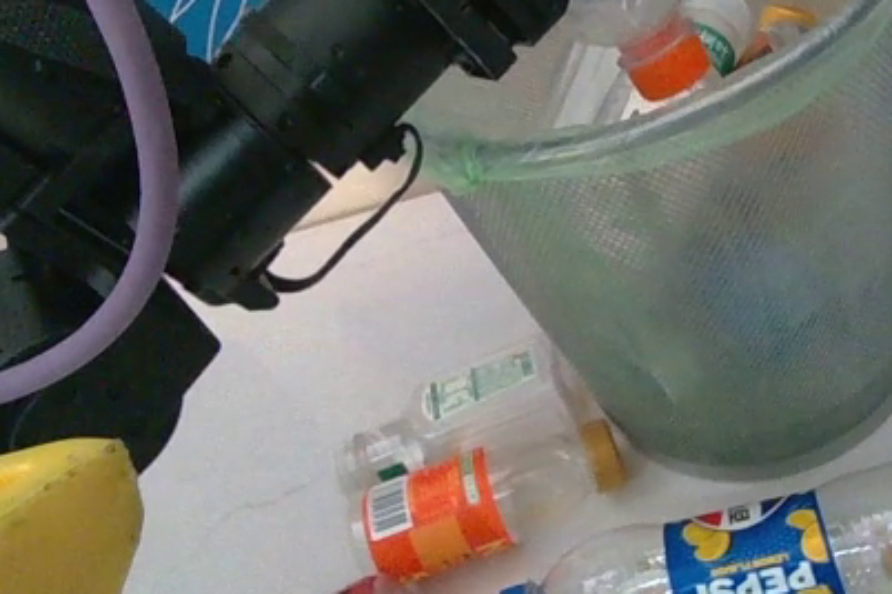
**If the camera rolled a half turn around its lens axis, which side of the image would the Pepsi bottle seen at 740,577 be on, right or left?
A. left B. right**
A. left

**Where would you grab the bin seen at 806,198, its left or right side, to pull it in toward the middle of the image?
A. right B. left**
B. left

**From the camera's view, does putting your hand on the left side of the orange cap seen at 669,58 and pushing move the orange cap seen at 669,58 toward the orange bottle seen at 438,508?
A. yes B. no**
B. no

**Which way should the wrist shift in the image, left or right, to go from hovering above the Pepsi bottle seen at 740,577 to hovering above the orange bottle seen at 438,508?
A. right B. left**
B. left

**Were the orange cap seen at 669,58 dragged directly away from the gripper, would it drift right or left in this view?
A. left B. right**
B. right

